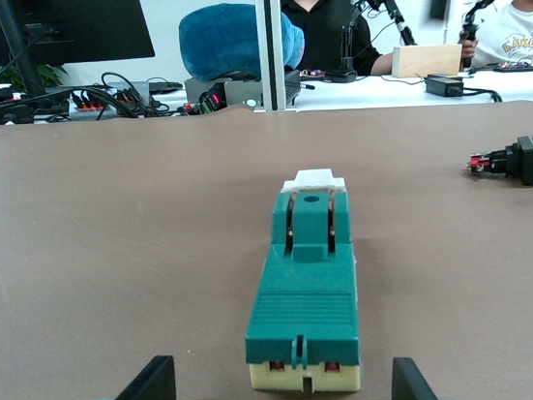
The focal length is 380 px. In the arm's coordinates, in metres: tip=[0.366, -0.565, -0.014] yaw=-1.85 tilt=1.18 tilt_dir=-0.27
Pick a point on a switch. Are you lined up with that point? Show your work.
Switch: at (306, 300)
Going straight down, the gripper lands at: (283, 378)
Gap right in the image ≈ 0.011 m
Gap up in the image ≈ 0.009 m
Image right, in the arm's axes = (cos(yaw), sin(yaw)) = (cos(-1.85), sin(-1.85)) = (-0.276, -0.961)
Image up, in the arm's axes = (-sin(yaw), cos(yaw)) = (0.961, -0.276)
Move = gap right · image right + gap up · image up = 0.011 · (-0.276, -0.961) + 0.009 · (0.961, -0.276) = (0.006, -0.013) m
Target = tip + move = (0.366, -0.565) + (0.006, -0.013) = (0.372, -0.578) m
Distance to move = √(0.006² + (-0.013)²) = 0.014 m
Lined up (within 0.02 m)? 0.014 < 0.02, so yes
